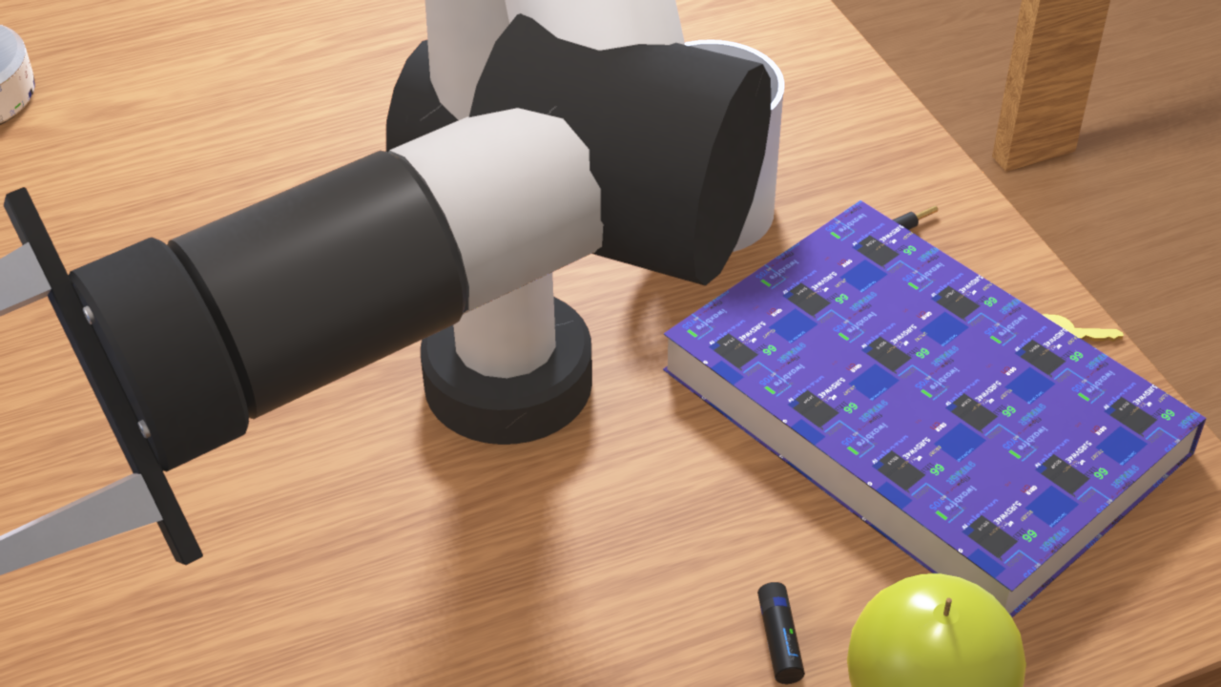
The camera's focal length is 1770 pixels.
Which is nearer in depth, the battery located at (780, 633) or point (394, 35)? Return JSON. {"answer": "battery located at (780, 633)"}
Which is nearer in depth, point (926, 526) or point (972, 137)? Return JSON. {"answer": "point (926, 526)"}
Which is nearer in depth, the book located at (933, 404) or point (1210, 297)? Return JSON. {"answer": "book located at (933, 404)"}
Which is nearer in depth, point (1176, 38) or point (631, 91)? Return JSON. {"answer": "point (631, 91)"}
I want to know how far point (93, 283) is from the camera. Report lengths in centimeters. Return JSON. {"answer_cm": 47.7}
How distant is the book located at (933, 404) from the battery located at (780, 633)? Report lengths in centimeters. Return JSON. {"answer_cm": 16.0}
